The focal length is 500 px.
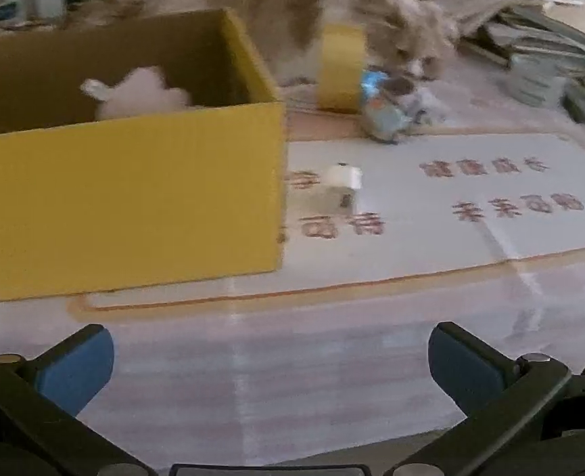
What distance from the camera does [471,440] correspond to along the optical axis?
0.07 metres

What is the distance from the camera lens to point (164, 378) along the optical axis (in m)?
0.30

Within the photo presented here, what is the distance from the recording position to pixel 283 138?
0.869 feet

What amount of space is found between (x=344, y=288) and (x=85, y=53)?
296mm

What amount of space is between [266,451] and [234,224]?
0.20 metres

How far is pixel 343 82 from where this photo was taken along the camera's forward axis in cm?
47.0

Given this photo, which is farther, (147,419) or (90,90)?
(90,90)

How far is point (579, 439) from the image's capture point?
64mm

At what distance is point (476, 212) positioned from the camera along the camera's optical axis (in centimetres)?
38.8

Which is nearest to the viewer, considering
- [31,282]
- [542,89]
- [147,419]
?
[31,282]

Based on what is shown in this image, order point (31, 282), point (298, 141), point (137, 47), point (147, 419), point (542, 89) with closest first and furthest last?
point (31, 282)
point (147, 419)
point (137, 47)
point (298, 141)
point (542, 89)

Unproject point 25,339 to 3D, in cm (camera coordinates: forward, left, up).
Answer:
(26.9, 15.9, -6.3)

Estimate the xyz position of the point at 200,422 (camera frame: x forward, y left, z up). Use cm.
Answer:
(33.3, 6.3, -13.0)

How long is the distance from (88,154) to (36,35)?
0.727 feet

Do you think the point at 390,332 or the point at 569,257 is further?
the point at 569,257

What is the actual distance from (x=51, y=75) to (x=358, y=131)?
11.62 inches

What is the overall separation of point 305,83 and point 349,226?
10.71 inches

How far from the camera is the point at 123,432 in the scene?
334 mm

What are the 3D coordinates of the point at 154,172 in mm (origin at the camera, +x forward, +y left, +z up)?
(256, 72, 34)

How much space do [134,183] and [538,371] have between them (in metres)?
0.22

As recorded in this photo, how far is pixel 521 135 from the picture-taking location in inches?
19.71

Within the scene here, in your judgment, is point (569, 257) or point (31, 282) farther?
point (569, 257)

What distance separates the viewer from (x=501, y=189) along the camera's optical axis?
16.42 inches
